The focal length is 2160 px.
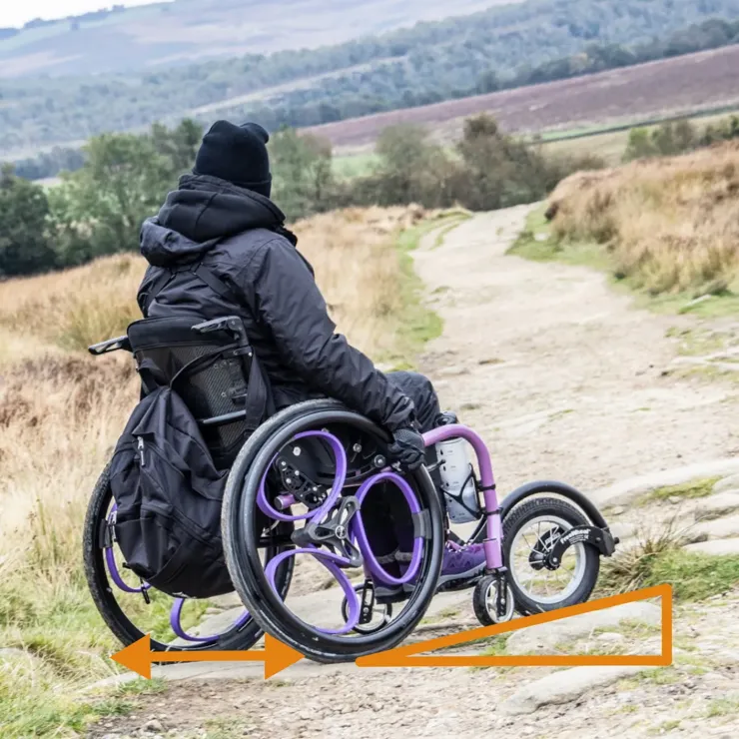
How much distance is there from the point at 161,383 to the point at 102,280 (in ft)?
73.9

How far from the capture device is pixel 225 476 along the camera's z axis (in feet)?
21.2

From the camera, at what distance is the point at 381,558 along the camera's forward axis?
727cm

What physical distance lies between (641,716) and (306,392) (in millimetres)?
2156

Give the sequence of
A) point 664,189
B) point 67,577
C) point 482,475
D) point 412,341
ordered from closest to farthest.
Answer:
point 482,475 → point 67,577 → point 412,341 → point 664,189

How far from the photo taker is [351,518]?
6.77 meters

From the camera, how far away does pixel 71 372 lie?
16375 millimetres

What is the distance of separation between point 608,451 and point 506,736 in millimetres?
7055

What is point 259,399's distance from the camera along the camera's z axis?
257 inches

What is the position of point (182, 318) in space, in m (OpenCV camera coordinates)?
(-0.57, -0.16, 6.57)

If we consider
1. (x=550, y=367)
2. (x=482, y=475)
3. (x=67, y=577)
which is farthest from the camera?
(x=550, y=367)

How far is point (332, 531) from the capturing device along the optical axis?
6.59m

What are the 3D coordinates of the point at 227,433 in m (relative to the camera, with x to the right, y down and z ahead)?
(-0.44, 0.20, 6.67)

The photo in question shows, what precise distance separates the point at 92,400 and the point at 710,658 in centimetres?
928

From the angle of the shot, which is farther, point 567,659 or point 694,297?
point 694,297

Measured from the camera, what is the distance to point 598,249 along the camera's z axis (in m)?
30.3

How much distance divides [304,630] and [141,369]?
121cm

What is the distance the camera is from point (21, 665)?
21.7 ft

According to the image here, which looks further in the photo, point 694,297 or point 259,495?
point 694,297

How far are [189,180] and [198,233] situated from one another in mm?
243

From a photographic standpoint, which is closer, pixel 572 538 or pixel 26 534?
pixel 572 538

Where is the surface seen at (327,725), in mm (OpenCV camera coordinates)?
(-114, 954, 5781)

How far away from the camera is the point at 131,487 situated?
6477 millimetres
